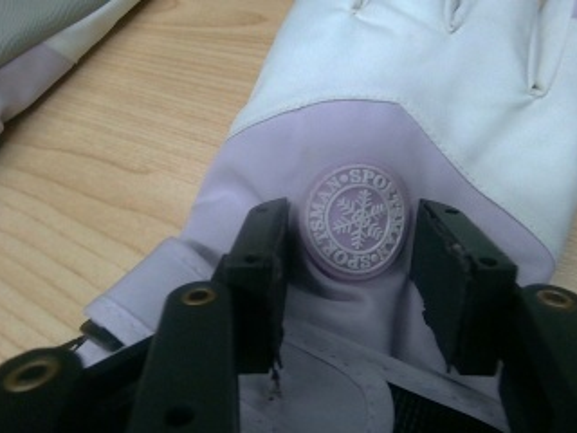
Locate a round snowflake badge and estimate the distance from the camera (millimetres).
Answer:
[352, 221], 93mm
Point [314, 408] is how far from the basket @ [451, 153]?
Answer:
not in frame
